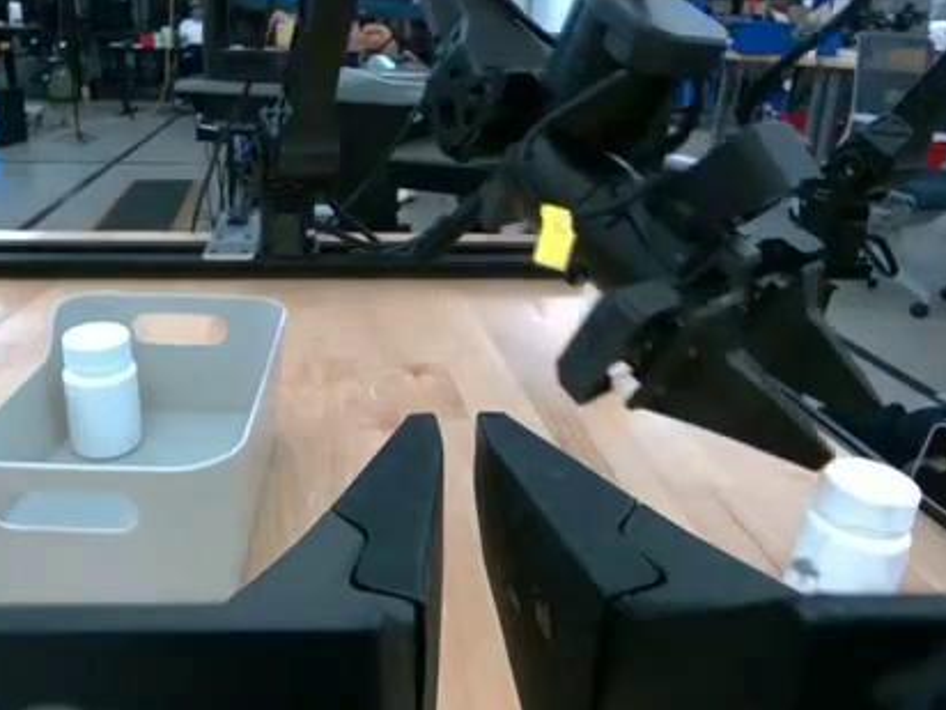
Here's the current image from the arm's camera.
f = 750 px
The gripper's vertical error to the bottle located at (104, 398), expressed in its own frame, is 14.0cm down.
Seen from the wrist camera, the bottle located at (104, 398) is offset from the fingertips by 17.1cm to the left.
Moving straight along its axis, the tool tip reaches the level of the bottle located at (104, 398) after 28.6cm.
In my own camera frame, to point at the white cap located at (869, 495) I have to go down.
